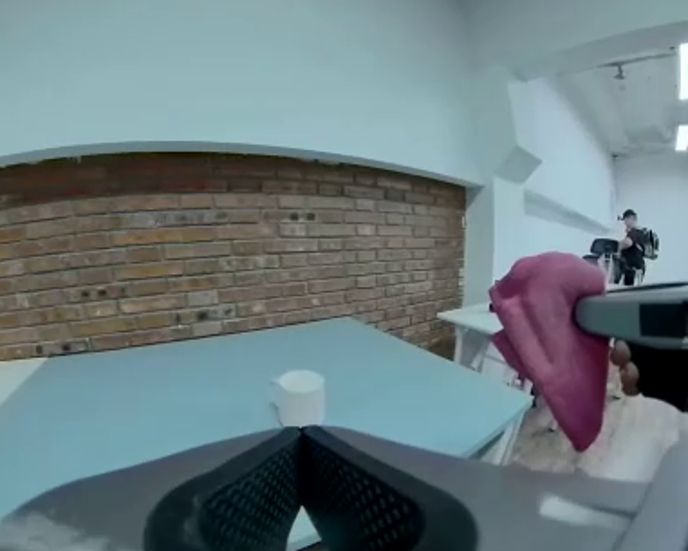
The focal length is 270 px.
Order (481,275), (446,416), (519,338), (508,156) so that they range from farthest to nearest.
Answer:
1. (481,275)
2. (508,156)
3. (446,416)
4. (519,338)

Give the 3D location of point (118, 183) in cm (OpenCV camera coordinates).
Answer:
(-70.5, -31.2, 66.4)

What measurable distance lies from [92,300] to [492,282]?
181.4 centimetres

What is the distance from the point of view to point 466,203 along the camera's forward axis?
1.55m

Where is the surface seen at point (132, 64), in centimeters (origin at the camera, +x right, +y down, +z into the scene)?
(-58.6, -65.0, 54.0)

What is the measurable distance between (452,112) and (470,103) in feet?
0.70

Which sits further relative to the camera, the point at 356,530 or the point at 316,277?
the point at 316,277

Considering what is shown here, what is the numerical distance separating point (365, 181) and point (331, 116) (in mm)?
334

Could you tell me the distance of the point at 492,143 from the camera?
53.00 inches

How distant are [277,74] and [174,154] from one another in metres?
0.44

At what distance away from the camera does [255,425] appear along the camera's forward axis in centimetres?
44.6

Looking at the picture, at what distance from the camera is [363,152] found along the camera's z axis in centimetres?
100.2

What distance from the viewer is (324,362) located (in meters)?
0.73

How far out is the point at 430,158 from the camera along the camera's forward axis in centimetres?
120.1

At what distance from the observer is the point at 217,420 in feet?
1.46

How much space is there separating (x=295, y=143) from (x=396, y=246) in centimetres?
67.6

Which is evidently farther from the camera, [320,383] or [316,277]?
[316,277]

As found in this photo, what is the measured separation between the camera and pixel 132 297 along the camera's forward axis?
72.0 cm

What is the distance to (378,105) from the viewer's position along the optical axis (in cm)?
101.9

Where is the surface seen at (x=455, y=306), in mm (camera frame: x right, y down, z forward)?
(668, 177, 1606)

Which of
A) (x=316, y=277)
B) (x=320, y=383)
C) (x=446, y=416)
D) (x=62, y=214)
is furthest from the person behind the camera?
(x=316, y=277)

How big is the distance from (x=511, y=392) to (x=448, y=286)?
101.9cm
